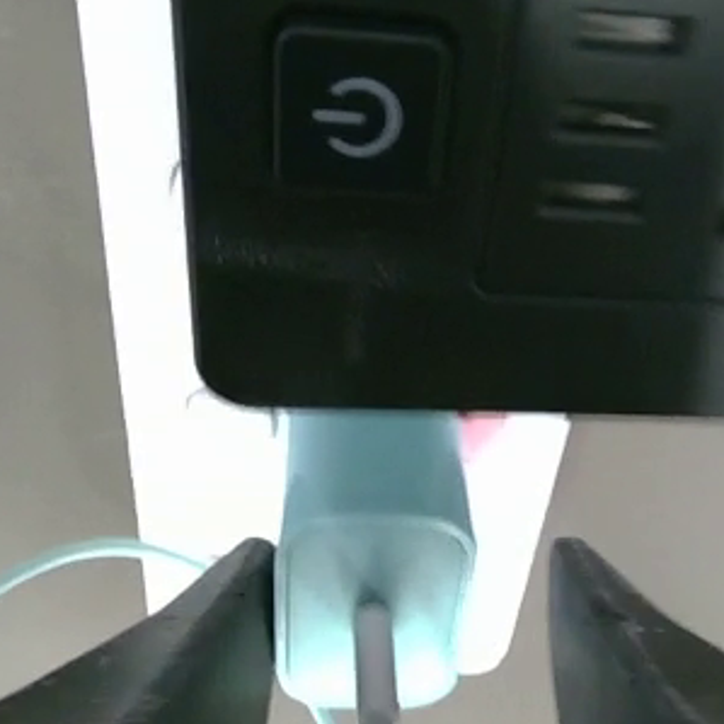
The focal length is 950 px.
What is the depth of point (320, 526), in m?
0.13
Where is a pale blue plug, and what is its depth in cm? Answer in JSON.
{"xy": [376, 509], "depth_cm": 12.5}
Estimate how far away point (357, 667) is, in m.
0.13
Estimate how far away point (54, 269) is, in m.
0.18
